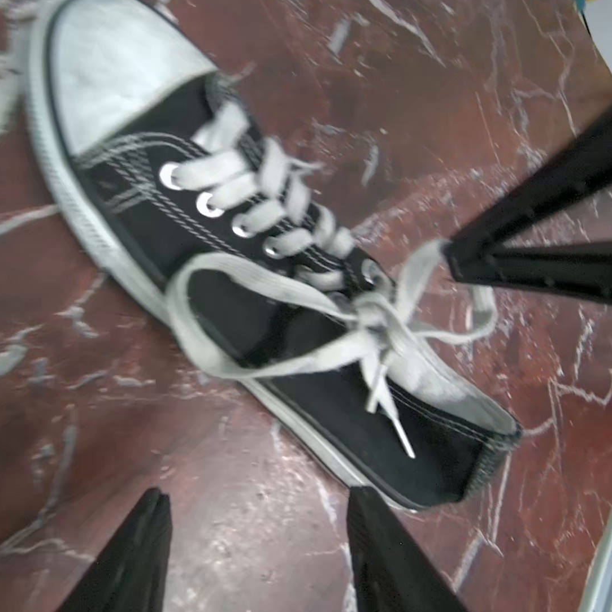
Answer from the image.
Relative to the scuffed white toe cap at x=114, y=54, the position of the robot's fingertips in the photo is lower.
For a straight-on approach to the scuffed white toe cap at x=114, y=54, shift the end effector 5.4 cm to the left and 9.7 cm up.
